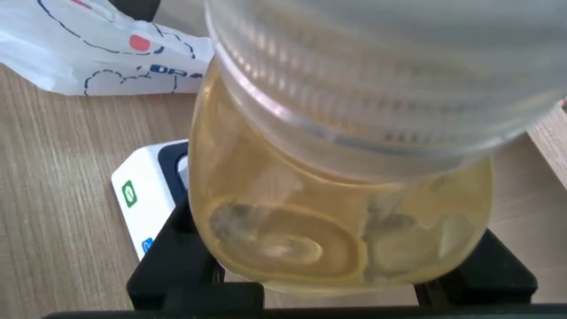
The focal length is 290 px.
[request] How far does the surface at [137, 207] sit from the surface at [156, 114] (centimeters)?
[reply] 11.7cm
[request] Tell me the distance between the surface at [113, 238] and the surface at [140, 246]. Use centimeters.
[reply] 2.4cm
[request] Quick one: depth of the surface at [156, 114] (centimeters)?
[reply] 28.7cm
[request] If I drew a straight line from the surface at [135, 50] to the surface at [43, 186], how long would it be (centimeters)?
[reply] 11.6cm
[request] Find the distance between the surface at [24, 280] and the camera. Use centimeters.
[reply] 16.9cm
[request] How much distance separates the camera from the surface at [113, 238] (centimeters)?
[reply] 21.0cm
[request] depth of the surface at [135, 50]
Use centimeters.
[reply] 21.7cm
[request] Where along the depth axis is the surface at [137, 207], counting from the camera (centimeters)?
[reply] 20.3cm
